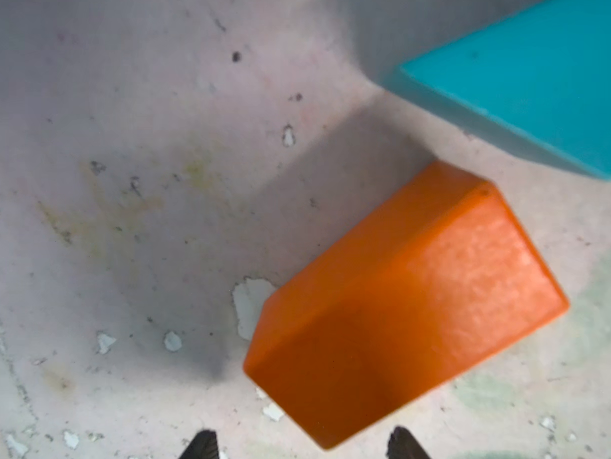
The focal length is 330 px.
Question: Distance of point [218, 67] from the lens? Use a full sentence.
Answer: From the lens, point [218, 67] is about 7.7 centimetres away.

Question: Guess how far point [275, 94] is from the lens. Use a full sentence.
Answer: The distance between the lens and point [275, 94] is 7.7 centimetres.

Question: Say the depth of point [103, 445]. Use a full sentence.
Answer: As far as I can tell, point [103, 445] is 12.1 centimetres from the camera.

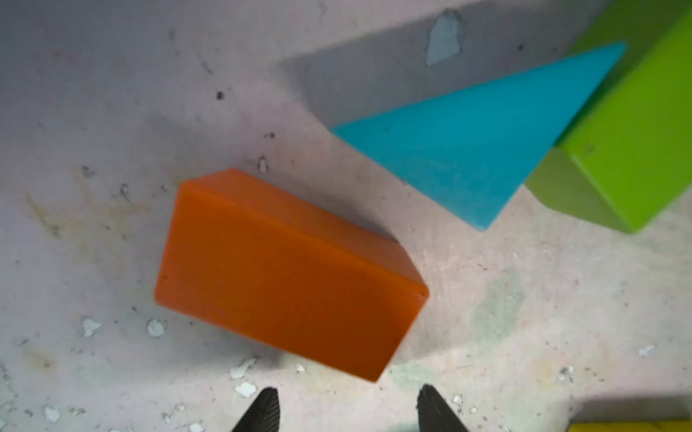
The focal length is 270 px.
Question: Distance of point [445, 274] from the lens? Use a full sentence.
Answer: From the lens, point [445, 274] is about 9.1 centimetres away.

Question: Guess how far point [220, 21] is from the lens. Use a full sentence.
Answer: The distance between the lens and point [220, 21] is 7.0 centimetres.

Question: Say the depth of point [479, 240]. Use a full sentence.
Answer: As far as I can tell, point [479, 240] is 8.8 centimetres from the camera.

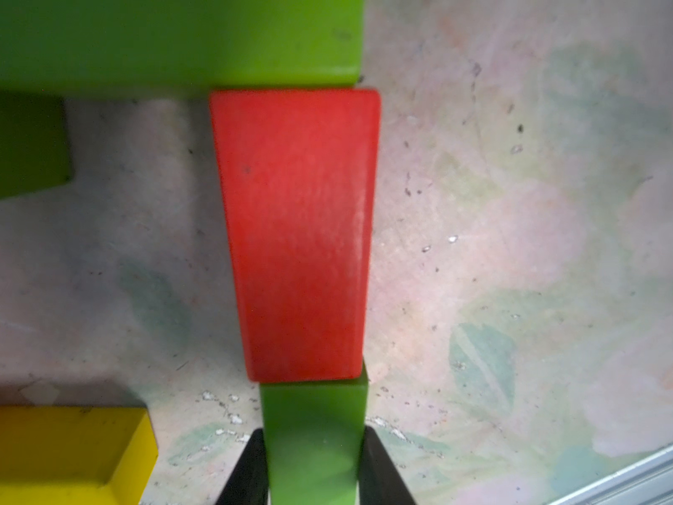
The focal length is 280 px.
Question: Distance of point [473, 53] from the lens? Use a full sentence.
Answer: From the lens, point [473, 53] is about 7.1 centimetres away.

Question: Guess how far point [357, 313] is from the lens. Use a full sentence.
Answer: The distance between the lens and point [357, 313] is 6.1 centimetres.

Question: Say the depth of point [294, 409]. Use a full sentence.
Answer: As far as I can tell, point [294, 409] is 7.1 centimetres from the camera.

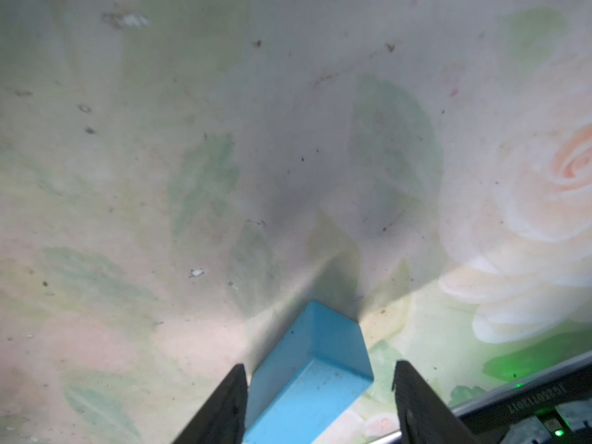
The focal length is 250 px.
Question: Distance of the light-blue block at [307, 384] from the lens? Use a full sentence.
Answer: From the lens, the light-blue block at [307, 384] is about 8.9 centimetres away.

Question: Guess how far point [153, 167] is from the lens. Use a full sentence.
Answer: The distance between the lens and point [153, 167] is 9.0 centimetres.

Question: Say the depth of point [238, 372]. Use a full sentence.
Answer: As far as I can tell, point [238, 372] is 8.8 centimetres from the camera.

